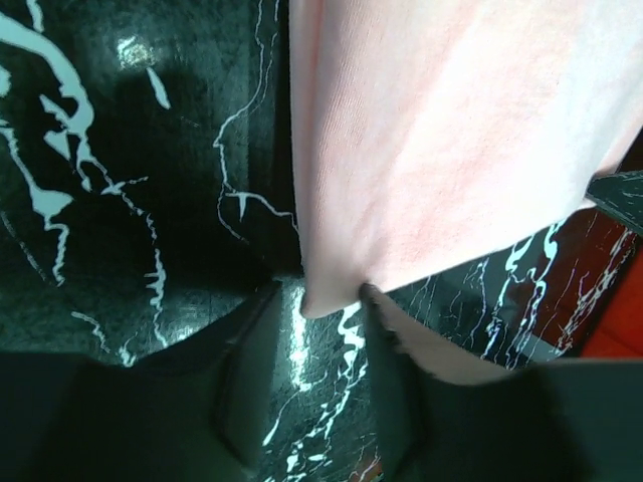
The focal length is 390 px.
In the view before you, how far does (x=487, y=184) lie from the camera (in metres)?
0.168

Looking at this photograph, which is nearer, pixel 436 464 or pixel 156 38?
pixel 436 464

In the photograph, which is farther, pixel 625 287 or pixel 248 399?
pixel 625 287

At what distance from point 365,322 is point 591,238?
27.1 cm

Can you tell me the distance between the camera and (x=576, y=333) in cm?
42.2

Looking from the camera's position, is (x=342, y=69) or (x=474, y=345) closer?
(x=342, y=69)

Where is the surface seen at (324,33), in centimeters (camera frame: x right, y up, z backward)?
(0.0, 5.4, -9.9)

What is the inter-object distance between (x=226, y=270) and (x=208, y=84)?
61mm

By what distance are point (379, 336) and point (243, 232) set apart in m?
0.059

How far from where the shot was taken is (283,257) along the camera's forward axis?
0.147 meters

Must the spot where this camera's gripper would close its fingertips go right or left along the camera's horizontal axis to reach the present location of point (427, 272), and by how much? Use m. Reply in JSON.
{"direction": "right", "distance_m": 0.049}

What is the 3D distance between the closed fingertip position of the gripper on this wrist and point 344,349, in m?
0.060

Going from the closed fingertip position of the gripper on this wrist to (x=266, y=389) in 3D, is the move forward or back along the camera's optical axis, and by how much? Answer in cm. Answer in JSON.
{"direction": "back", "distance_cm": 2.9}

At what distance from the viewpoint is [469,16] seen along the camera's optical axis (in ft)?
0.392

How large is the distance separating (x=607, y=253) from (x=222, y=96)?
0.378m

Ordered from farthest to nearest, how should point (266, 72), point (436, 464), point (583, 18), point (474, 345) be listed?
point (474, 345) → point (583, 18) → point (266, 72) → point (436, 464)

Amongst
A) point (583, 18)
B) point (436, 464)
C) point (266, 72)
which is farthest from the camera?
point (583, 18)

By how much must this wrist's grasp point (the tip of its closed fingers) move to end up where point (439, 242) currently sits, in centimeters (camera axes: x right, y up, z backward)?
(5.3, 2.0, -2.1)

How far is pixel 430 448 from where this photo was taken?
0.205ft

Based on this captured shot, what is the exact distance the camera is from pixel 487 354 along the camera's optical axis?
30.9cm

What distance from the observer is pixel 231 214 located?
4.99 inches

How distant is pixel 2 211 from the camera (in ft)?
0.305

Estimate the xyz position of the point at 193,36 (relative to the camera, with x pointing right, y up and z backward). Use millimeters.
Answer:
(-33, 52, -97)

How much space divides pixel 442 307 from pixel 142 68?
0.196m

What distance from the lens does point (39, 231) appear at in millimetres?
99

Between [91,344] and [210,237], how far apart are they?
50 mm

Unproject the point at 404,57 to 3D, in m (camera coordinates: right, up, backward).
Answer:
(0.023, 0.054, -0.112)
